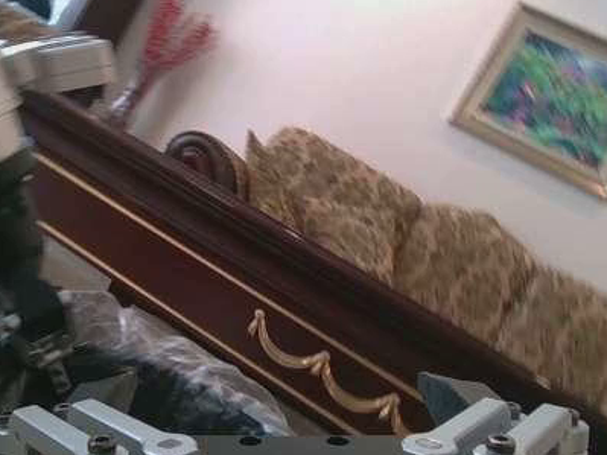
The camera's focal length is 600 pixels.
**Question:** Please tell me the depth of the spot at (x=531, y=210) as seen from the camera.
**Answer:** about 283 cm

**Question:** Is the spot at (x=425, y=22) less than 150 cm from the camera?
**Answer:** nope

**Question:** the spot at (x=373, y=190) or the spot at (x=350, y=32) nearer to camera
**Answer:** the spot at (x=373, y=190)

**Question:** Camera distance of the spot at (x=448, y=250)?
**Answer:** about 258 cm

